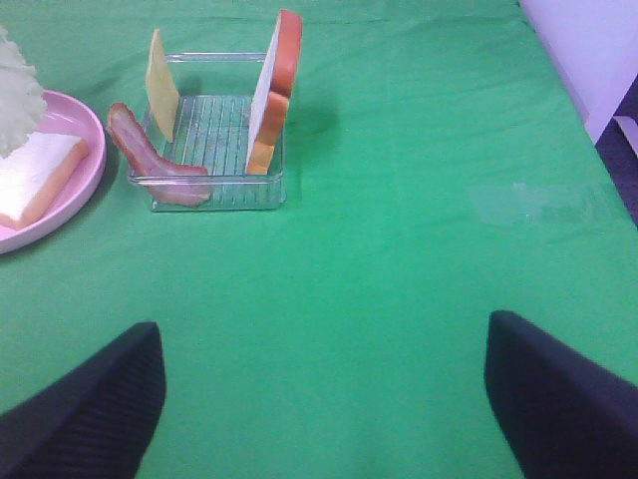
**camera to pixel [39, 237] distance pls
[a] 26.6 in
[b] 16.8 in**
[b]

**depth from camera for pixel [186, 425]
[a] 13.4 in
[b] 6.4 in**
[a]

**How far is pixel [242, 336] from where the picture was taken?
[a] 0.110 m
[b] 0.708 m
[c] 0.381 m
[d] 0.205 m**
[c]

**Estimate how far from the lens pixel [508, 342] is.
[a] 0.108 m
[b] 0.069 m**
[a]

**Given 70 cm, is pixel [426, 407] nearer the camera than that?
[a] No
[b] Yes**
[b]

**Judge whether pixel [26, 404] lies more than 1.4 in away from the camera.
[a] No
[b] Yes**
[b]

